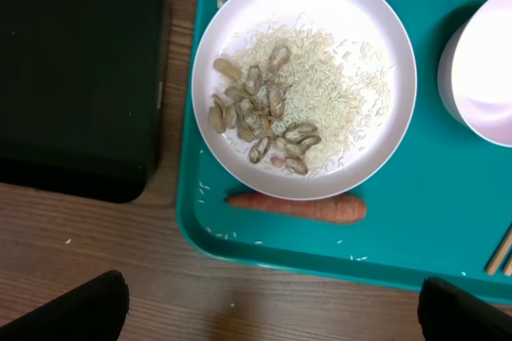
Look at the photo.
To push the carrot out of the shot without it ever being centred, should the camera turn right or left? left
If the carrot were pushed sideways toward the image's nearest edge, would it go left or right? right
